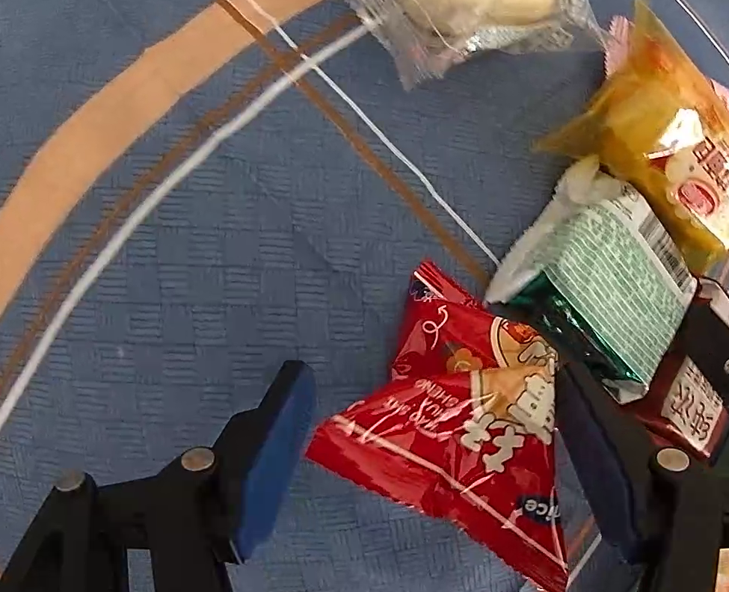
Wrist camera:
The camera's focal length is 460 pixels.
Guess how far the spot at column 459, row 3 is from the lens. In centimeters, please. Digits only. 11.3
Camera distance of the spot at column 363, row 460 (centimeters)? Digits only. 10.5
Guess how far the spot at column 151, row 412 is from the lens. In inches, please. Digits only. 4.9
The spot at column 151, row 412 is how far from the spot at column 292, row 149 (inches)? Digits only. 3.6
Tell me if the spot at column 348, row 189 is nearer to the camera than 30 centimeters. Yes.
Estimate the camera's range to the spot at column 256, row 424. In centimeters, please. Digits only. 8.9
